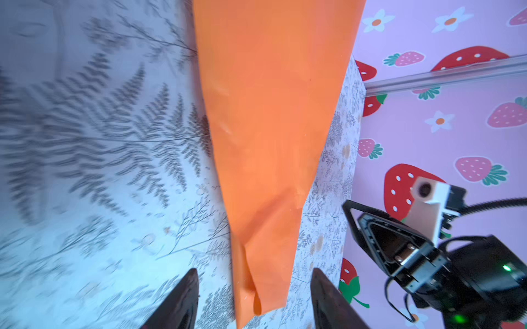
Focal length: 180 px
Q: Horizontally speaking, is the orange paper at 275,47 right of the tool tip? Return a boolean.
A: True
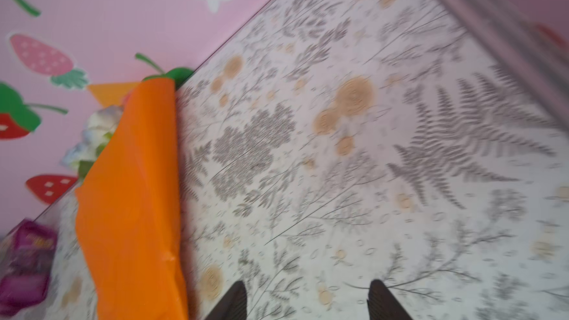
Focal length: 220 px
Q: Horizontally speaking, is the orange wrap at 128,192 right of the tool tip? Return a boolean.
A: False
